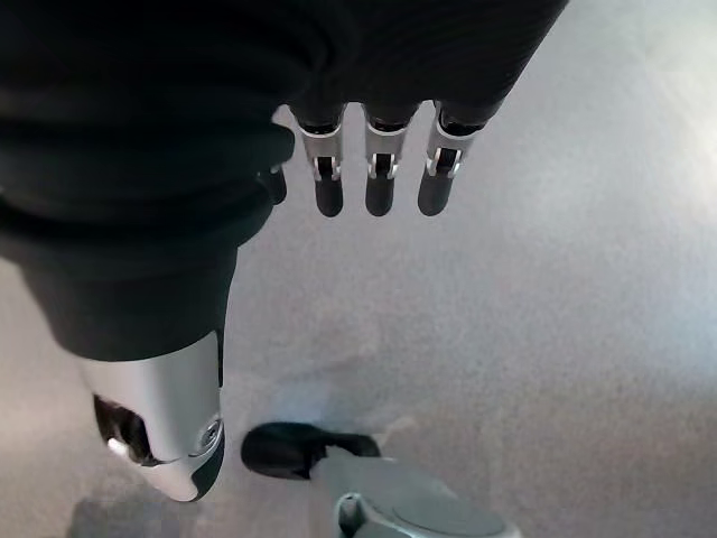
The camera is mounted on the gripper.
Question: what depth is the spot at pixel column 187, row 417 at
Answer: Around 11.7 cm

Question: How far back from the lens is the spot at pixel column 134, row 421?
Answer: Around 10.8 cm

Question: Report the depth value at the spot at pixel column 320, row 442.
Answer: Around 49.3 cm

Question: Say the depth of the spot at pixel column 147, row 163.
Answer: Around 6.2 cm

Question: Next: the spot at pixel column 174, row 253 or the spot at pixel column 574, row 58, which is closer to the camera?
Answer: The spot at pixel column 174, row 253

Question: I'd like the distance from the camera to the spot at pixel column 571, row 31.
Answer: Around 66.8 cm

